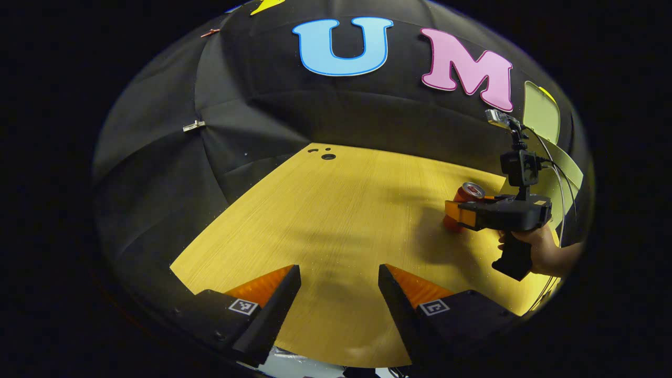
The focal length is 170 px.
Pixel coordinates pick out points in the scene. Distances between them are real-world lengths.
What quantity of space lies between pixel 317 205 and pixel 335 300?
0.835ft

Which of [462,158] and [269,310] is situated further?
[462,158]

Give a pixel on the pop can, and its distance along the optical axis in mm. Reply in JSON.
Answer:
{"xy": [467, 195], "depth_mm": 259}

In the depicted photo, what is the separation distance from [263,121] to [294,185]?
1.358ft

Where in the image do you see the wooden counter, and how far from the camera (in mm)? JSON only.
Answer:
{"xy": [336, 210], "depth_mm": 394}

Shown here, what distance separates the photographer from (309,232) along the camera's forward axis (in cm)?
33.7

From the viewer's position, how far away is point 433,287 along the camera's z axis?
94 millimetres

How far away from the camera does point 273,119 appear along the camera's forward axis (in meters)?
0.64

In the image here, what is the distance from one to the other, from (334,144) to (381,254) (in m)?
0.60

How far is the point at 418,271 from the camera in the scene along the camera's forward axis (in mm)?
250

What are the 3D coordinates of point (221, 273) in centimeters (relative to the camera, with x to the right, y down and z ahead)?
(-22.9, 17.6, 23.1)

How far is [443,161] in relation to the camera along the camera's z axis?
0.59m

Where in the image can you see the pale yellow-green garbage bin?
(569, 170)

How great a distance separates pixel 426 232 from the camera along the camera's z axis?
0.33 m

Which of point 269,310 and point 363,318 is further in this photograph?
point 363,318

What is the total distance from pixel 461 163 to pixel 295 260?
67.9cm

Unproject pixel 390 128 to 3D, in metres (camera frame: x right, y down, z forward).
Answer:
(0.181, -0.266, 0.555)

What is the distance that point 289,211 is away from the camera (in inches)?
15.37

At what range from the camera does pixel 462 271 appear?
0.23m

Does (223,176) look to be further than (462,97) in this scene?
Yes
